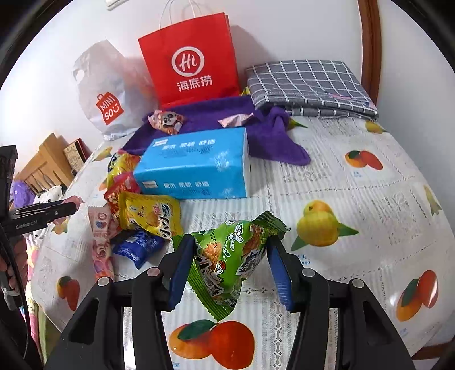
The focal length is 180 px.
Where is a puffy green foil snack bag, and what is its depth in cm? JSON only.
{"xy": [227, 256], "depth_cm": 9.1}
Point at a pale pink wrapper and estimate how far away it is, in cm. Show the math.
Pixel: (235, 119)
Endpoints: (220, 124), (250, 117)
Size in pixels = √((250 − 220)² + (124 − 117)²) = 31 px
Actual size ≈ 6.2 cm
Distance from the camera = focal length × actual size / size in pixels = 180 × 6.2 / 31 = 36.0 cm
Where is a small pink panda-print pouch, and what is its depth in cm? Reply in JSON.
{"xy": [168, 121], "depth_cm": 36.5}
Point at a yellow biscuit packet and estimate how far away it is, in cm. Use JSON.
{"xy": [151, 216], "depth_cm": 18.6}
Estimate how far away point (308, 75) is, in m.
0.381
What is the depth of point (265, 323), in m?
0.126
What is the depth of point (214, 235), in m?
0.101
